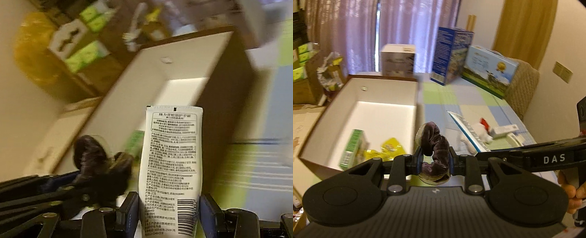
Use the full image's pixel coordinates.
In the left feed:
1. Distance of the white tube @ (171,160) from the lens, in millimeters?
151 millimeters
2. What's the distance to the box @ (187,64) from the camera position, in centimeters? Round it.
53 centimeters
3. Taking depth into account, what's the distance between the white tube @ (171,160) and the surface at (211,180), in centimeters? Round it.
23 centimeters
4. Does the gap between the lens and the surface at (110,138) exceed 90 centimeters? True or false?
False
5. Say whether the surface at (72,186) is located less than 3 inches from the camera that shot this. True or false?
False
